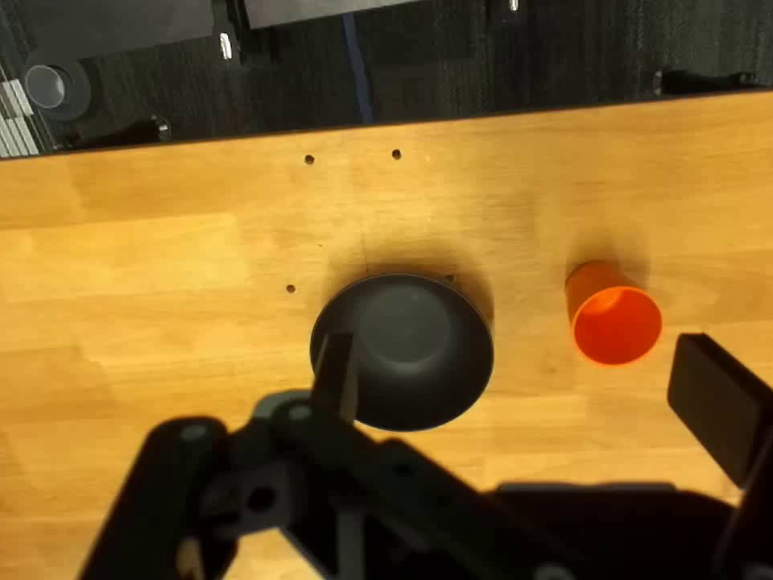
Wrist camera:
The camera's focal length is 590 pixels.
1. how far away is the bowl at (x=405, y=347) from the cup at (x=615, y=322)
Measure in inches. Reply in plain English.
Somewhere around 8.3 inches.
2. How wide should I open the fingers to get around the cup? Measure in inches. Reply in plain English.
I'd say 3.1 inches.
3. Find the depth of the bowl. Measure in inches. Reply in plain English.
Looks like 24.4 inches.
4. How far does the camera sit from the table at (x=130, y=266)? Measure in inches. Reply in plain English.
Somewhere near 23.9 inches.
